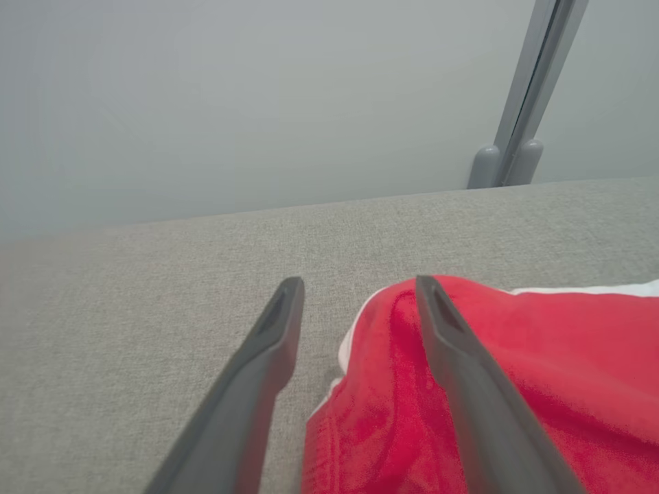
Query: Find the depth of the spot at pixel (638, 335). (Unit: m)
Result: 0.143 m.
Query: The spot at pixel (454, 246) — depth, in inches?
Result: 8.2 in.
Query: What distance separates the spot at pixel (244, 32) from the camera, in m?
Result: 0.368 m.
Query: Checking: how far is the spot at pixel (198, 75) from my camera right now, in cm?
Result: 39.4 cm.
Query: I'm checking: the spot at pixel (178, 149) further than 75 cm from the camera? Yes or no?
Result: No.
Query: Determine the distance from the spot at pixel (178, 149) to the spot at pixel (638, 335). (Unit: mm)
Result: 492 mm.
